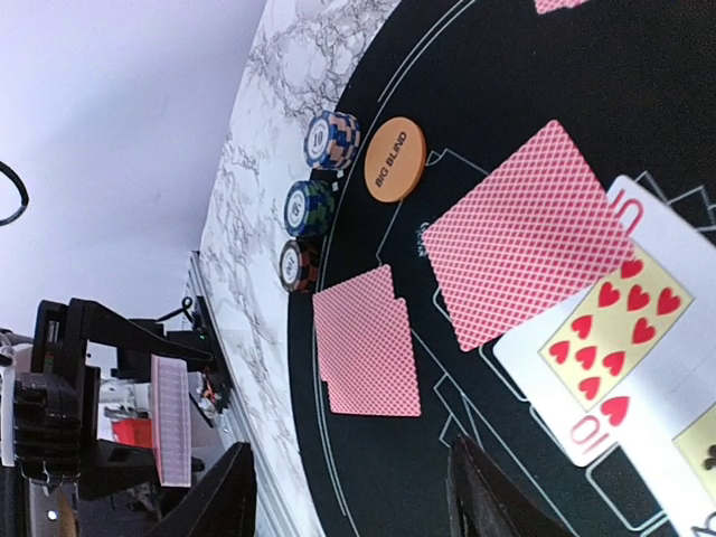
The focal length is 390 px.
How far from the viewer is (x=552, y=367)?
0.129 metres

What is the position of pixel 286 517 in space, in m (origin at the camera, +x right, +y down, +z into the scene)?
(-0.060, 0.246, 0.319)

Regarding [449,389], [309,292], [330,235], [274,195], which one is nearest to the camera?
[449,389]

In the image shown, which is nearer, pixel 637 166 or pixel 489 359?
pixel 637 166

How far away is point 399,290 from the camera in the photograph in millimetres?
204

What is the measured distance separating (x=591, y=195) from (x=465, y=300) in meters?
0.072

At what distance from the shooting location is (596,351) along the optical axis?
0.114 metres

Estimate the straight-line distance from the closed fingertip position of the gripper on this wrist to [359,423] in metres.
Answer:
0.142

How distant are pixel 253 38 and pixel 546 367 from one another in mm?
588

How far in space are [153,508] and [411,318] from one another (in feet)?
11.613

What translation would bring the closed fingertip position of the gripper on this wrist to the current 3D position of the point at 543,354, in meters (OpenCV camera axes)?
(0.073, -0.018, 0.039)

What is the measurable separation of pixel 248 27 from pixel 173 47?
0.118 m

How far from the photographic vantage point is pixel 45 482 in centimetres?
8.8

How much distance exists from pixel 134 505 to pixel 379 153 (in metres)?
3.719

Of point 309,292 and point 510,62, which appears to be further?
point 309,292

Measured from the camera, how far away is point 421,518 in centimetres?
17.6

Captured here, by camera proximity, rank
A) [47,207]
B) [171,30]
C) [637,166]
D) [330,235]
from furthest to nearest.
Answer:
[47,207]
[171,30]
[330,235]
[637,166]

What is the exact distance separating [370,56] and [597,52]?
160 mm

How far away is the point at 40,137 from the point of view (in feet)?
1.442

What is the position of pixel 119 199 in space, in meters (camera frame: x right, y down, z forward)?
(-0.387, -0.111, 0.565)

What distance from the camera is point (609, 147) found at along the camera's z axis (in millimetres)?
112

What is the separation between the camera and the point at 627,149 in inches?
4.17

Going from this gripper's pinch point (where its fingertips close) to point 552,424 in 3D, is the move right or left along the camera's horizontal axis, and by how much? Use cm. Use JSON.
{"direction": "right", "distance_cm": 7.7}

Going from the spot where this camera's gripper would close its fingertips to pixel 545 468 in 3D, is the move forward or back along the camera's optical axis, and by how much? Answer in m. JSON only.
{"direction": "forward", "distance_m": 0.031}

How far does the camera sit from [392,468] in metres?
0.199

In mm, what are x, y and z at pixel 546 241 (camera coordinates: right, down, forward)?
(76, -9, 134)
